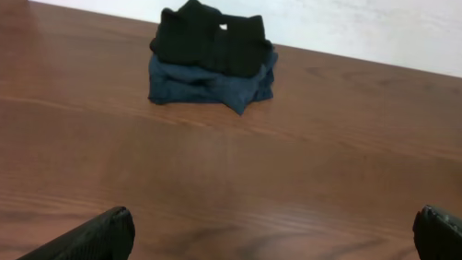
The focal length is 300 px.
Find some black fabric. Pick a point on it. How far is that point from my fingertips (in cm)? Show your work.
Where the fingertips would meet: pixel (273, 221), depth: about 9.5 cm
Black fabric: pixel (192, 42), depth: about 55.1 cm
Forward = object depth - fingertip depth = 55.1 - 9.5 = 45.6 cm
Right of the fingertips: about -15.3 cm
Down from the fingertips: about -16.8 cm
Distance = sqrt(forward^2 + right^2 + down^2) = sqrt(45.6^2 + (-15.3)^2 + (-16.8)^2) = 50.9 cm
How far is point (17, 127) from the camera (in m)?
0.463
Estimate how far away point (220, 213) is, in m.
0.429
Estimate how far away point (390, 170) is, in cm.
55.6
